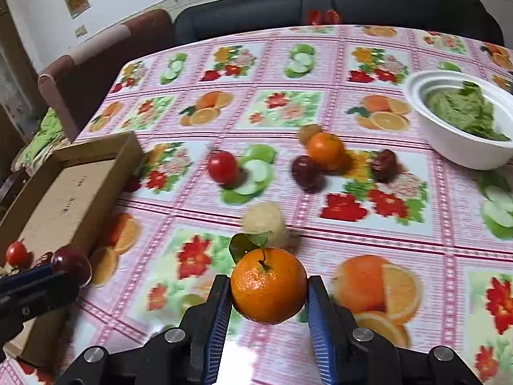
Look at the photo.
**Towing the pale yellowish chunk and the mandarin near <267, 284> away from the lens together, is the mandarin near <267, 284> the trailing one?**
yes

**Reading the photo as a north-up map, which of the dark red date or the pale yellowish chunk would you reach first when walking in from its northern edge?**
the dark red date

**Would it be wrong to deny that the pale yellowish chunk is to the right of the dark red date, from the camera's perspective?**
no

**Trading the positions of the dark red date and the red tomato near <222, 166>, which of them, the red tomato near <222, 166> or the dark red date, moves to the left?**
the dark red date

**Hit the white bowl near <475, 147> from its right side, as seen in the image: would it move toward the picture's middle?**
yes

